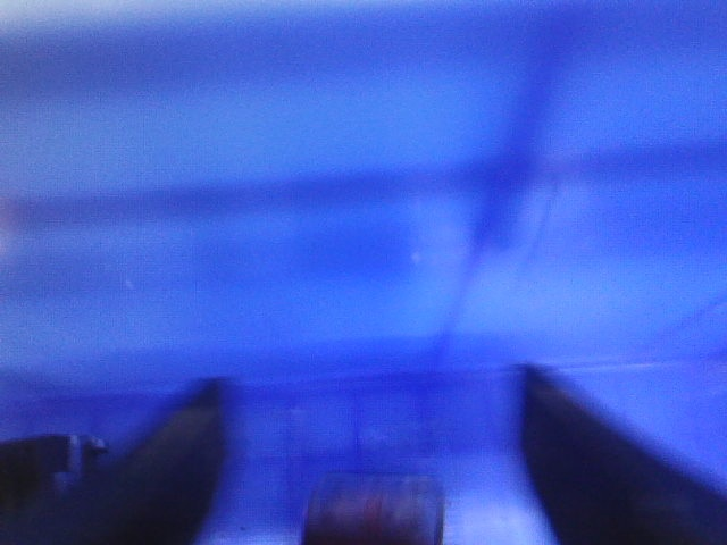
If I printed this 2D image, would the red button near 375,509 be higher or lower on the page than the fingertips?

Lower.

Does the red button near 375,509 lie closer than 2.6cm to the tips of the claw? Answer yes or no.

No.

